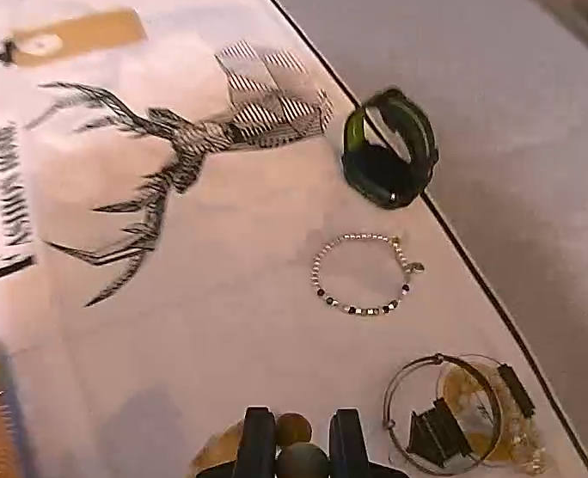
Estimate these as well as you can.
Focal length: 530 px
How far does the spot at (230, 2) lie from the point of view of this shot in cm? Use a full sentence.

The depth of the spot at (230, 2) is 44.8 centimetres.

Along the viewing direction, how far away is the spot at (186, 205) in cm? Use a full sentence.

The spot at (186, 205) sits 30.7 centimetres from the camera.

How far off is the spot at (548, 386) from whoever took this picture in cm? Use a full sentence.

The spot at (548, 386) appears at a camera distance of 27.5 centimetres.

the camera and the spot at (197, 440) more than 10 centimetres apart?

yes

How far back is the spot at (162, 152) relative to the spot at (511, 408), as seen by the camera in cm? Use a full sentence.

From the camera, the spot at (162, 152) is more distant than the spot at (511, 408) by 6.6 centimetres.

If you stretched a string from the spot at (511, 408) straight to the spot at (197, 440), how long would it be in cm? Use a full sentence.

Measured point to point, the spot at (511, 408) and the spot at (197, 440) are 16.8 centimetres apart.

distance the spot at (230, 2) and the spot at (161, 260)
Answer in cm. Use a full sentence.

A string stretched from the spot at (230, 2) to the spot at (161, 260) would measure 28.2 centimetres.

